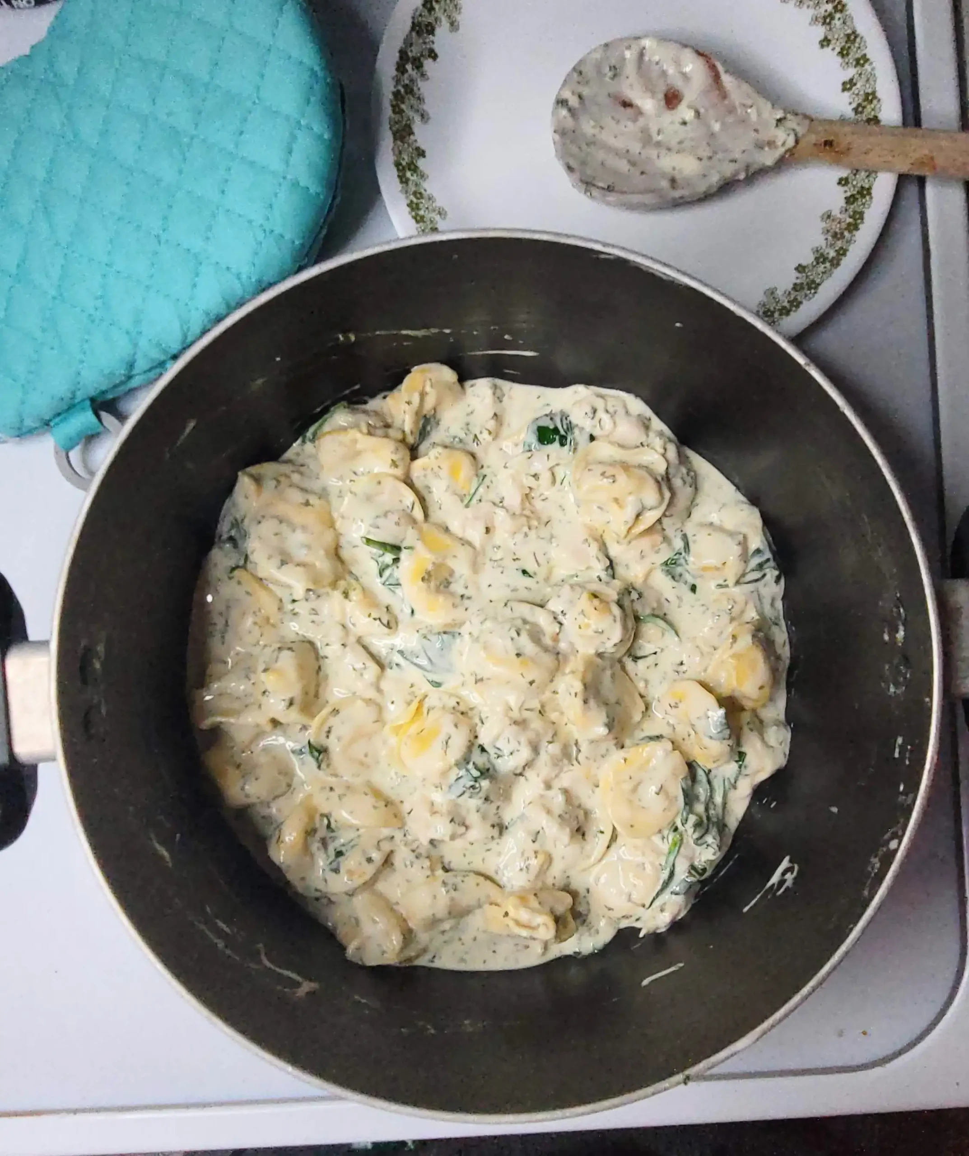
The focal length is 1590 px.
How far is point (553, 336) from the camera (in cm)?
52.4
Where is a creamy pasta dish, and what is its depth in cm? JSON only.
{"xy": [488, 671], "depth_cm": 52.0}
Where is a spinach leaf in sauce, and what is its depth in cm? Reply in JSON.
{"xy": [431, 655], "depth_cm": 53.0}
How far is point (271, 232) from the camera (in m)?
0.508
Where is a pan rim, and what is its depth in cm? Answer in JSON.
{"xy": [925, 589], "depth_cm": 45.9}
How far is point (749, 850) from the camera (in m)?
0.532
